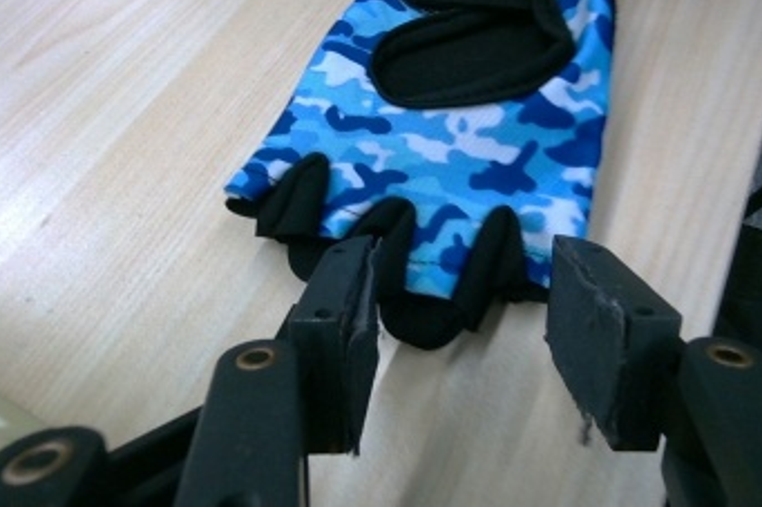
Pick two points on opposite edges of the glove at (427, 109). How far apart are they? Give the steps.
Physical span ≈ 8.7 cm
Endpoints: (325, 41), (586, 214)
Span in pixels = √((586 - 325)² + (214 - 41)²) = 313 px
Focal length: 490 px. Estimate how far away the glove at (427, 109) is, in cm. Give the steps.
Distance from the camera = focal length · physical span / span in pixels = 490 · 8.7 / 313 = 13.6 cm
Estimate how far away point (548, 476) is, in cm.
10.6
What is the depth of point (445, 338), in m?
0.115
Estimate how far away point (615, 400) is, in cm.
7.1
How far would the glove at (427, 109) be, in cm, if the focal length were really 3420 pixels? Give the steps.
Distance from the camera = focal length · physical span / span in pixels = 3420 · 8.7 / 313 = 95.1 cm
